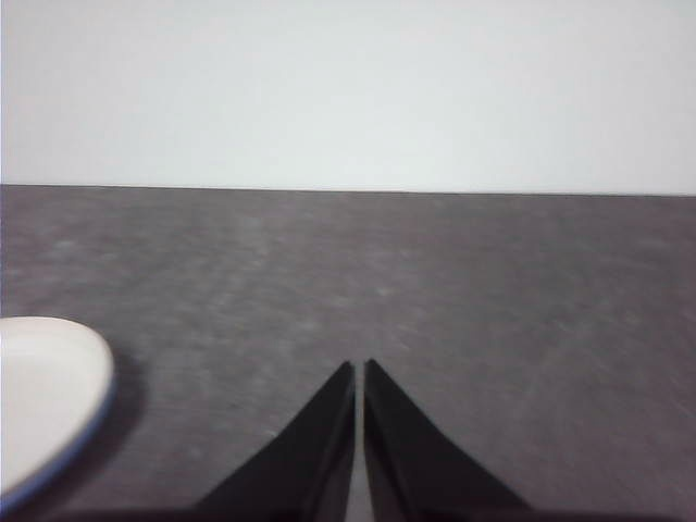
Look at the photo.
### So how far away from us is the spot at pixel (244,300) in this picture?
Its depth is about 48.9 cm.

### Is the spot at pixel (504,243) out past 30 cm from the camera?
Yep

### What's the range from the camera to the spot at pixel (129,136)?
73.3 cm.

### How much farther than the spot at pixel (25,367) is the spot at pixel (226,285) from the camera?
Around 11.8 cm deeper.

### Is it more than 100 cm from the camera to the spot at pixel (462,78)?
Nope

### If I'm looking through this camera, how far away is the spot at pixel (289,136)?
It's roughly 70.4 cm from the lens.

